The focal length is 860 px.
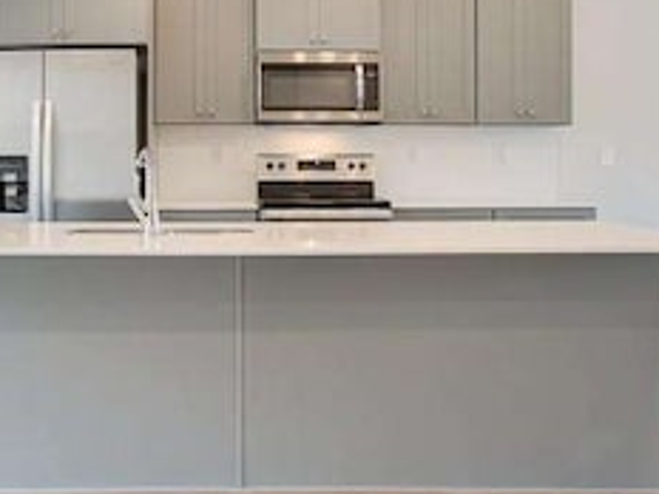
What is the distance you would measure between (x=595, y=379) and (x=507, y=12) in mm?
2744

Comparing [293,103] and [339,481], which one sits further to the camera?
[293,103]

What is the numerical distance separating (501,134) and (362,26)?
124 cm

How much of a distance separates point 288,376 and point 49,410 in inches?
32.7

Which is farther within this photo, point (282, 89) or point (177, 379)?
point (282, 89)

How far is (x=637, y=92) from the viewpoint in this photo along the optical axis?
5.71 meters

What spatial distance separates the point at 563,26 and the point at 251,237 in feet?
10.1

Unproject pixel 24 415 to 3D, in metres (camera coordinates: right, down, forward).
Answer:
(-1.06, 0.58, 2.90)

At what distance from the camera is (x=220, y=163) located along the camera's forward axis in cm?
535

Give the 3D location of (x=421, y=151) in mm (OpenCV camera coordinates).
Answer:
(560, -622, 5534)

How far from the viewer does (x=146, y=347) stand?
294cm

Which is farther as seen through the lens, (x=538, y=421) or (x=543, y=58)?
(x=543, y=58)

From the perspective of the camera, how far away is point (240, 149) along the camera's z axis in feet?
17.6

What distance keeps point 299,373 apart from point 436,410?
0.49m

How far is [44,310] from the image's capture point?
2.87m

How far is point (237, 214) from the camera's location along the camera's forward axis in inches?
197

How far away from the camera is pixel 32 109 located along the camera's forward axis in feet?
14.5

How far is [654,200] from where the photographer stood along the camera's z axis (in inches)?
228

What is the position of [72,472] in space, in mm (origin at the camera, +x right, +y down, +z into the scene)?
(-896, 771, 2940)

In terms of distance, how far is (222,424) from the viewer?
3.00m

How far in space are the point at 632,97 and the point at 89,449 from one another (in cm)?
423
